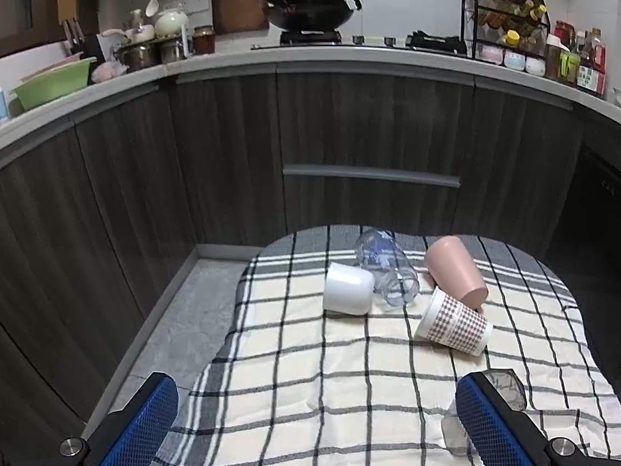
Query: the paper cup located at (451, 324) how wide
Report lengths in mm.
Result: Approx. 58 mm.
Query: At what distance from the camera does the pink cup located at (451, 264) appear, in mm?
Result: Approx. 490 mm.
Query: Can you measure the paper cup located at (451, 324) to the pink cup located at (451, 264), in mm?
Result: Approx. 120 mm.
